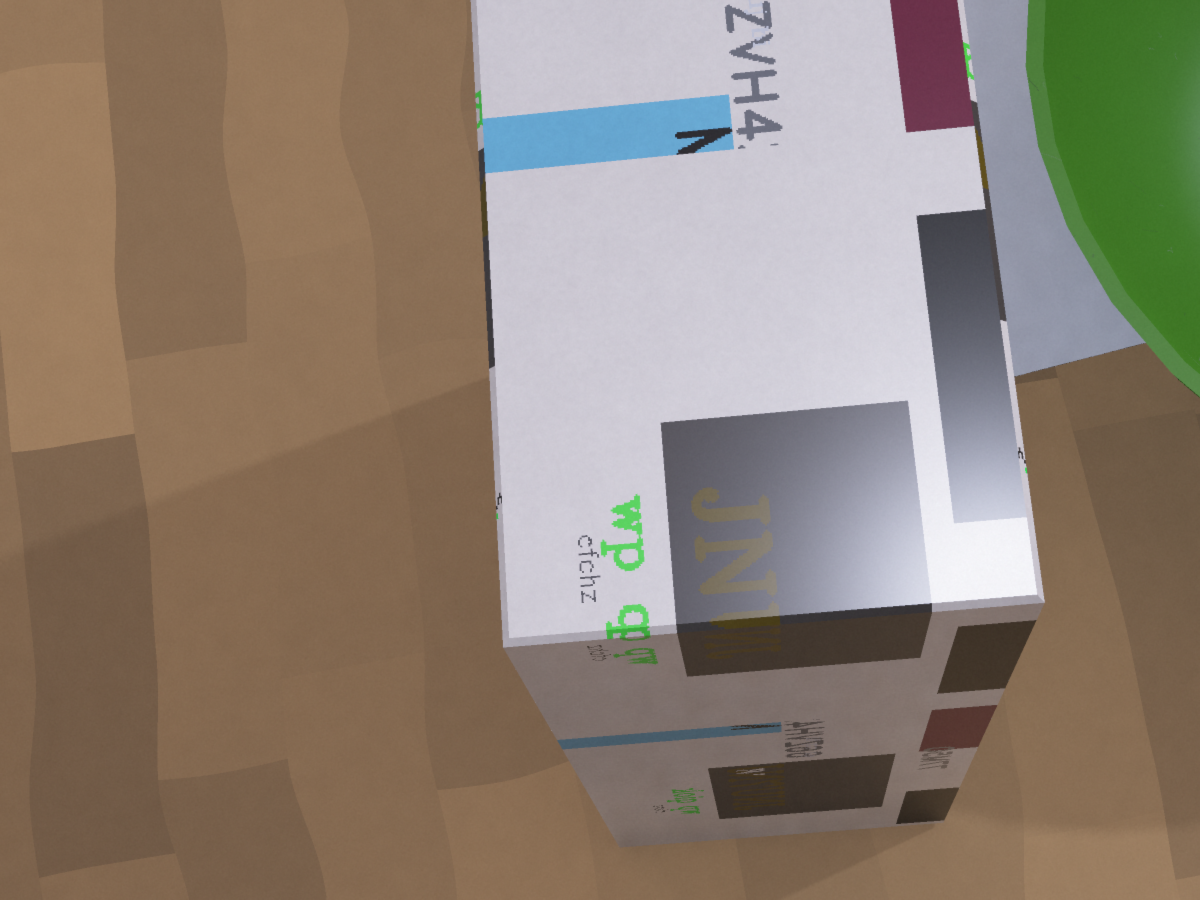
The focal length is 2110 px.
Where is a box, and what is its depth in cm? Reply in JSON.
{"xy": [750, 406], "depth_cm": 23.5}
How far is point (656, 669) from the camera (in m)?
0.245
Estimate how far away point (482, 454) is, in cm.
41.0
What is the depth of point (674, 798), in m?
0.334
